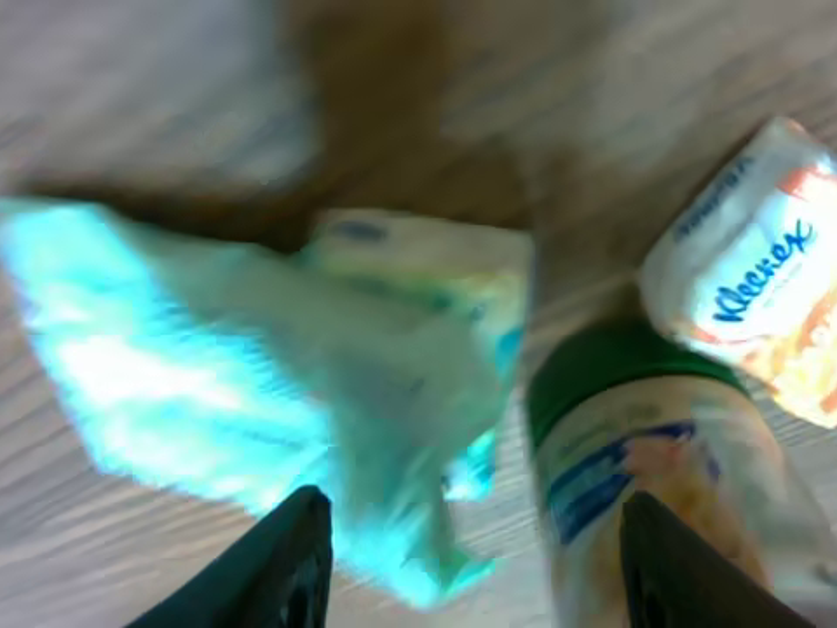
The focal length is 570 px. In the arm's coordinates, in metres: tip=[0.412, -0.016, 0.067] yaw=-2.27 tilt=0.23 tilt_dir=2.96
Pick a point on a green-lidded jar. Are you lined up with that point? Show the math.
Green-lidded jar: at (670, 456)
Going straight down, the gripper lands at: (471, 368)
Error right in the picture ≈ 0.043 m
Error up in the picture ≈ -0.016 m
Picture right, in the arm's axes = (cos(yaw), sin(yaw)) = (cos(-2.27), sin(-2.27)) = (-0.644, -0.765)
Picture up, in the arm's axes = (-sin(yaw), cos(yaw)) = (0.765, -0.644)
Move = error right × picture right + error up × picture up = 0.043 × (-0.644, -0.765) + (-0.016) × (0.765, -0.644) = (-0.040, -0.023) m
Goal = tip + move = (0.412, -0.016) + (-0.040, -0.023) = (0.372, -0.039) m
Distance to move = √((-0.040)² + (-0.023)²) = 0.046 m
Lined up (within 0.02 m)? 0.046 ≥ 0.02, so no
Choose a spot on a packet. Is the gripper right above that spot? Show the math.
Packet: at (251, 365)
Going straight down, the gripper lands at: (471, 368)
Error right in the picture ≈ -0.044 m
Error up in the picture ≈ 0.007 m
Picture right, in the arm's axes = (cos(yaw), sin(yaw)) = (cos(-2.27), sin(-2.27)) = (-0.644, -0.765)
Picture up, in the arm's axes = (-sin(yaw), cos(yaw)) = (0.765, -0.644)
Move = error right × picture right + error up × picture up = -0.044 × (-0.644, -0.765) + 0.007 × (0.765, -0.644) = (0.034, 0.029) m
Goal = tip + move = (0.412, -0.016) + (0.034, 0.029) = (0.446, 0.013) m
Distance to move = √(0.034² + 0.029²) = 0.045 m
Lined up (within 0.02 m)? 0.045 ≥ 0.02, so no
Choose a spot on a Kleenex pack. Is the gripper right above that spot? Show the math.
Kleenex pack: at (827, 278)
Going straight down, the gripper lands at: (471, 368)
Error right in the picture ≈ 0.082 m
Error up in the picture ≈ 0.016 m
Picture right, in the arm's axes = (cos(yaw), sin(yaw)) = (cos(-2.27), sin(-2.27)) = (-0.644, -0.765)
Picture up, in the arm's axes = (-sin(yaw), cos(yaw)) = (0.765, -0.644)
Move = error right × picture right + error up × picture up = 0.082 × (-0.644, -0.765) + 0.016 × (0.765, -0.644) = (-0.041, -0.073) m
Goal = tip + move = (0.412, -0.016) + (-0.041, -0.073) = (0.371, -0.089) m
Distance to move = √((-0.041)² + (-0.073)²) = 0.084 m
Lined up (within 0.02 m)? 0.084 ≥ 0.02, so no
